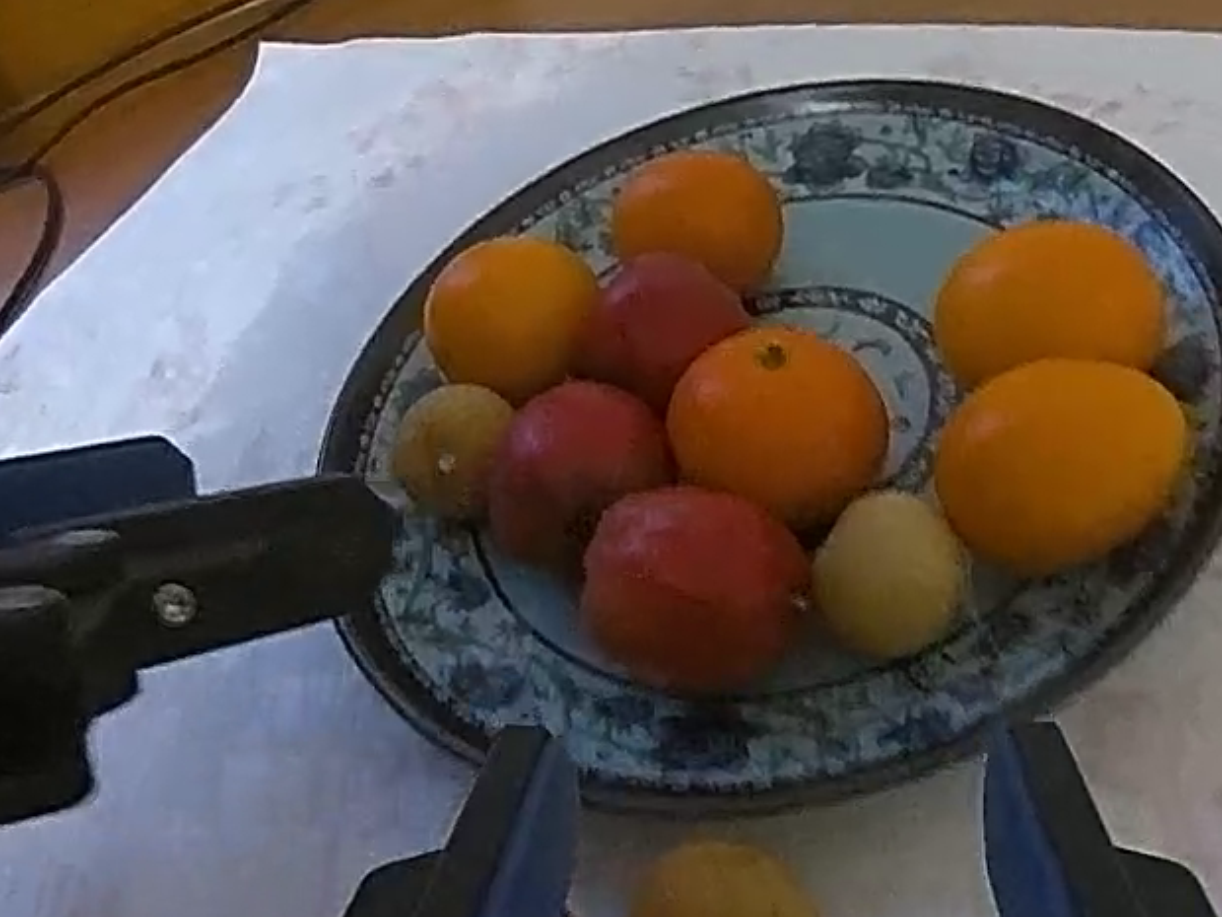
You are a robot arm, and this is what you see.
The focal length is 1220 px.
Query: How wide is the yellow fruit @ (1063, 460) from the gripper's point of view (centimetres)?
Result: 3.9 cm
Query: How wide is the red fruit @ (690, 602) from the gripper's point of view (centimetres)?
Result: 3.2 cm
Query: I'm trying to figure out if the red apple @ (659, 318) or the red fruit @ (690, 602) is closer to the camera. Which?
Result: the red fruit
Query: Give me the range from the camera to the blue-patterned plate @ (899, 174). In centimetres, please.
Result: 26.3 cm
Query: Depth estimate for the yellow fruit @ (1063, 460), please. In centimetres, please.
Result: 17.1 cm
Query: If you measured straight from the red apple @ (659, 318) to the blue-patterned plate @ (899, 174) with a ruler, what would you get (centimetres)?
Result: 7.7 cm
